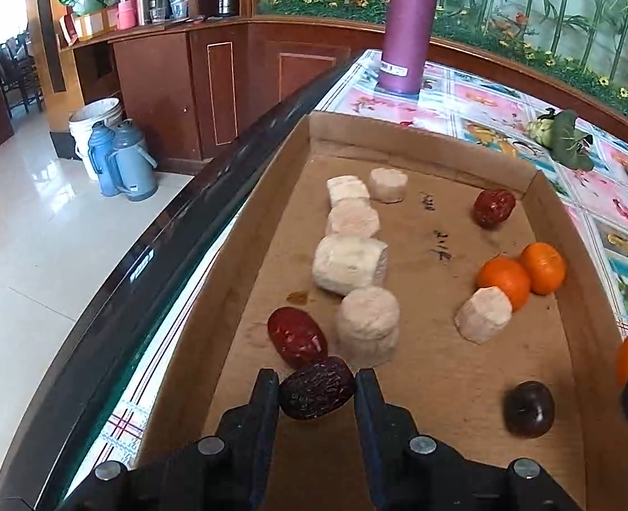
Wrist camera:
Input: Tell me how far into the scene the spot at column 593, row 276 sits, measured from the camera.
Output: 0.160 m
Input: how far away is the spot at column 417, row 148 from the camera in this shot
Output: 0.262 m
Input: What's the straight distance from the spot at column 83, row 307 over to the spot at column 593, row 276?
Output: 1.309 m
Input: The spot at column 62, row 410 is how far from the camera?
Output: 0.121 m
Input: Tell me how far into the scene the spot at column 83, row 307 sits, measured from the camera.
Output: 1.014 m
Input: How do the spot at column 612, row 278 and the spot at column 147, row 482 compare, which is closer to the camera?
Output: the spot at column 147, row 482
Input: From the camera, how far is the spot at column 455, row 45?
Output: 1.006 m
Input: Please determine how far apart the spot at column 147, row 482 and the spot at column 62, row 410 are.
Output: 0.102 m
